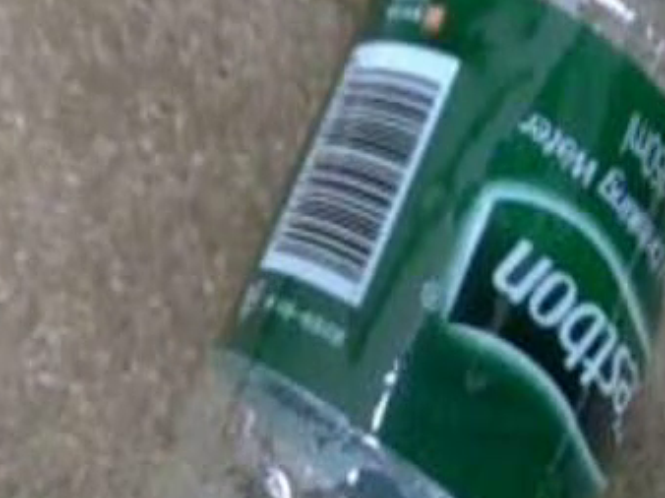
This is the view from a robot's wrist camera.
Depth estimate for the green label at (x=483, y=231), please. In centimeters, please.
I'd say 13.2 centimeters.

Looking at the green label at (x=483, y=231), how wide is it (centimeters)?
Something like 5.5 centimeters.

